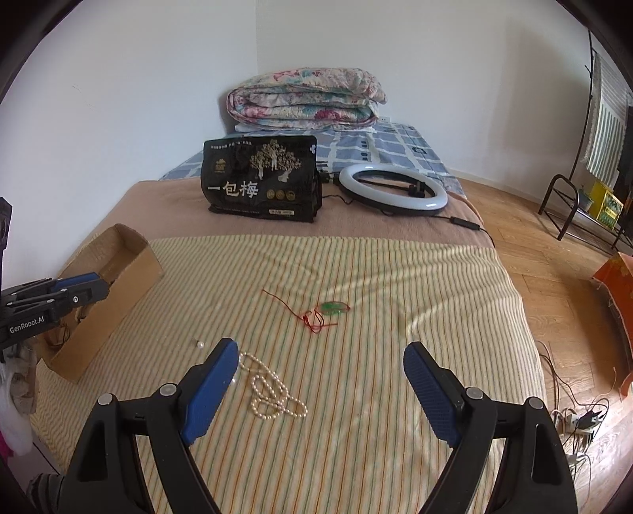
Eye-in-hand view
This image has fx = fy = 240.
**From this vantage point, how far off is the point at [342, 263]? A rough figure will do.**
35 cm

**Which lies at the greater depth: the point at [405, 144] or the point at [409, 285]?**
the point at [405, 144]

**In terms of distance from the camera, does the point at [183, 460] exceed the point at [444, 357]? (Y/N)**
N

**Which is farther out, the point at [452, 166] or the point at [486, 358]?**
the point at [452, 166]

